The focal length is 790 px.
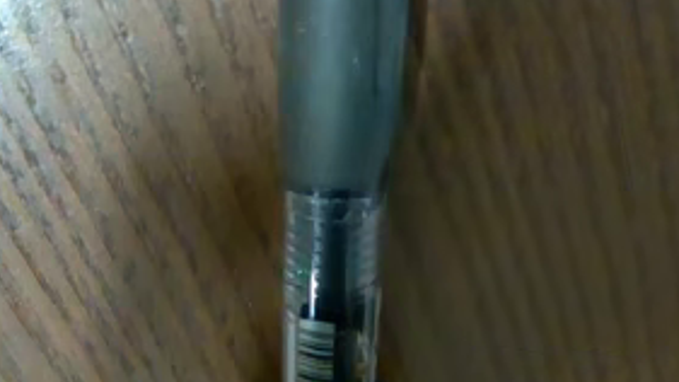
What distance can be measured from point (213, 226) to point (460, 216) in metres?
0.028

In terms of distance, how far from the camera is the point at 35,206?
0.082 m

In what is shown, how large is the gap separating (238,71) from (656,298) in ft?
0.195

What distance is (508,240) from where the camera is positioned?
92mm

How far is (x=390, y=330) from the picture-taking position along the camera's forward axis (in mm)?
95

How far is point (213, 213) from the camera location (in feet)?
0.279

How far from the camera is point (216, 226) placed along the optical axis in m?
0.086

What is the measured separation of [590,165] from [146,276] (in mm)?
51

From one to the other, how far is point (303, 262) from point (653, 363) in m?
0.051

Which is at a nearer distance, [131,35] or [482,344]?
[131,35]

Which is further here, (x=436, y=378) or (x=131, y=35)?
(x=436, y=378)

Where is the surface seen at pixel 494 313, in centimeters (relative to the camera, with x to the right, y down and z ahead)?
(1.9, 1.5, 9.6)

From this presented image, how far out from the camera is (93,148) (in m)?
0.080

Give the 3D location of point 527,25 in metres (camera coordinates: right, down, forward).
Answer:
(0.019, -0.017, 0.081)

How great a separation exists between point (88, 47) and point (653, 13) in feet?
0.191

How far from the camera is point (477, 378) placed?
0.329ft

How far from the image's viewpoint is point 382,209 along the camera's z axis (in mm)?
85

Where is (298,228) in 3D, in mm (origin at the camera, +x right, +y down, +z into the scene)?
(-4, 4, 83)

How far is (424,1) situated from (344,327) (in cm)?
3.5

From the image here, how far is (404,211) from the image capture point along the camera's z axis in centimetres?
8.8
